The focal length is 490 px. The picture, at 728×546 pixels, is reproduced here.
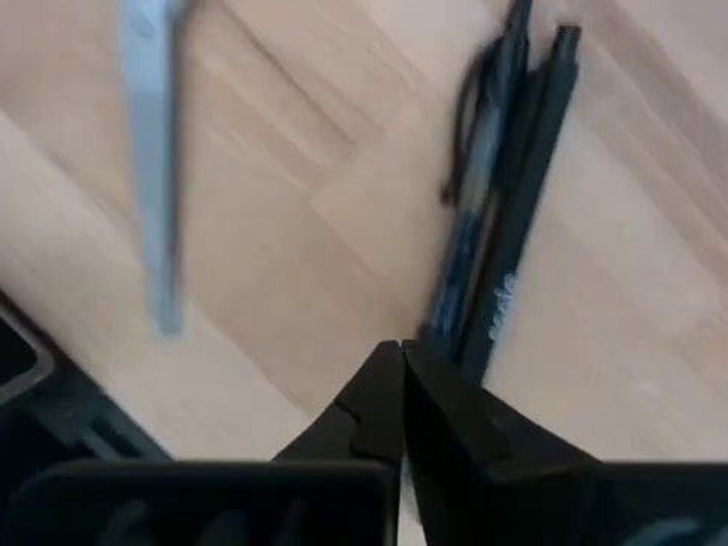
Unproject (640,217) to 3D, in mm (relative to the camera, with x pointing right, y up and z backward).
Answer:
(72, 14, -130)

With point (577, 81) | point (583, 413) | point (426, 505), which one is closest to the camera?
point (426, 505)

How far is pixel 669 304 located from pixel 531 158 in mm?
57

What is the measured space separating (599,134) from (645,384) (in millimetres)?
71

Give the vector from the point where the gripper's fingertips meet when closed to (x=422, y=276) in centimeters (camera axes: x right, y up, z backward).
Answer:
(0.8, 1.8, -2.5)

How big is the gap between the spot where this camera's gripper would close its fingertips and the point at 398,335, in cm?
2.9

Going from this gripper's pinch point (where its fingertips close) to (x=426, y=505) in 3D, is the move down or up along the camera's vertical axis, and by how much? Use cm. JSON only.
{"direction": "down", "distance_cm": 2.1}

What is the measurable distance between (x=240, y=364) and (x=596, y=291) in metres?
0.101

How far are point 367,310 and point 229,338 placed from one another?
0.132ft

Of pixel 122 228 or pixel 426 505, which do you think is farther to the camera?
pixel 122 228

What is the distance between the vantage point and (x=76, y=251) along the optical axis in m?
0.134

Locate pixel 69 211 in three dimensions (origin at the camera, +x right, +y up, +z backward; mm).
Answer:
(-81, 17, -132)

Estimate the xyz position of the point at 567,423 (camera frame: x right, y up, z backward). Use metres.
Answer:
(0.059, -0.044, -0.144)

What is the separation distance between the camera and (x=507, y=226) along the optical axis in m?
0.127

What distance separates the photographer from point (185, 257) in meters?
0.134

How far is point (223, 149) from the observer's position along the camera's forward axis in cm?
12.7

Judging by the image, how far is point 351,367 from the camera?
5.54 inches

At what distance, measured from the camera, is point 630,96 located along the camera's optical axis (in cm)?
12.3

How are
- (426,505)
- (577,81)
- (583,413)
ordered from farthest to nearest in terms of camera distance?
(583,413)
(577,81)
(426,505)

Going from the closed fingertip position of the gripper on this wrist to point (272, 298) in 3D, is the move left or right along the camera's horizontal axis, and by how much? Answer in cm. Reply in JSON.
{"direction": "left", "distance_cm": 3.3}

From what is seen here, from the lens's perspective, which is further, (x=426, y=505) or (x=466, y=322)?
(x=466, y=322)

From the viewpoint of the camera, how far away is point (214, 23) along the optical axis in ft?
0.396

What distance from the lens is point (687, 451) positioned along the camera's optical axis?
14.5cm

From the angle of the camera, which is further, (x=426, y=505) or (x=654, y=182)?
(x=654, y=182)

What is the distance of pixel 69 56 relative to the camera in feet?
0.403

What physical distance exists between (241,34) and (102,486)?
4.53 inches

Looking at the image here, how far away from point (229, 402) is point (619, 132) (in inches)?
5.07
